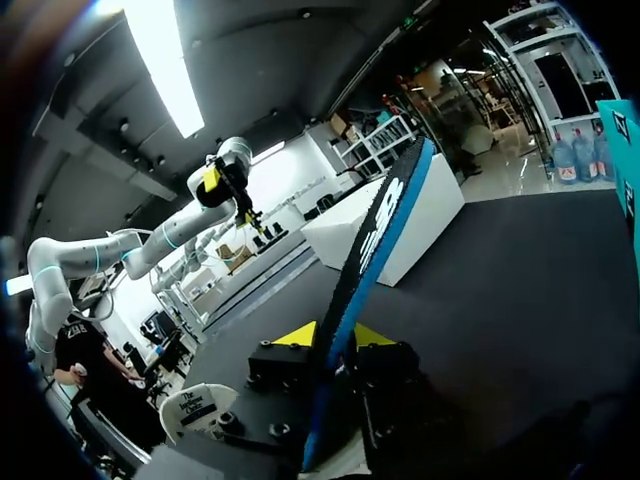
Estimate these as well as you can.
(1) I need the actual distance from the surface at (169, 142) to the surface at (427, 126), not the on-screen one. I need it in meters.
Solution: 4.304
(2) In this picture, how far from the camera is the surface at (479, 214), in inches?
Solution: 14.7
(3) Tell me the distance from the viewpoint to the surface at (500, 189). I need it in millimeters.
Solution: 1878
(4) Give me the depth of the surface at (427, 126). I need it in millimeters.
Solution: 2589
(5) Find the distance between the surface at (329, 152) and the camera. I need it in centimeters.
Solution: 481.7
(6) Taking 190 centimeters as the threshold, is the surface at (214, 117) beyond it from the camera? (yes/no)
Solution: yes
